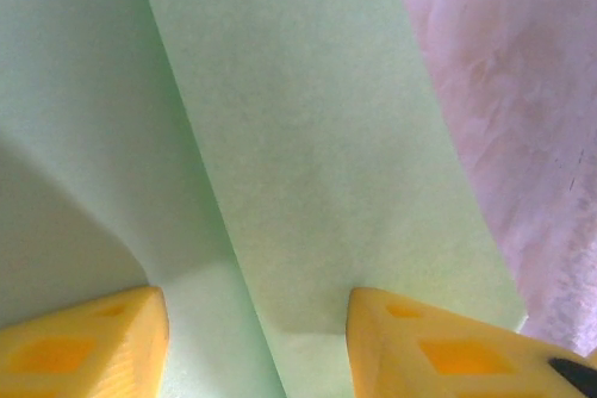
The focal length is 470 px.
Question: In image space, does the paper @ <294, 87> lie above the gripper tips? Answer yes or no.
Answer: Yes.

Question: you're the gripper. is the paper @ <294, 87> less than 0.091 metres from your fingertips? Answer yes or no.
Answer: Yes.

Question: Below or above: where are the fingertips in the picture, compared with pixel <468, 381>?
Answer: Above.

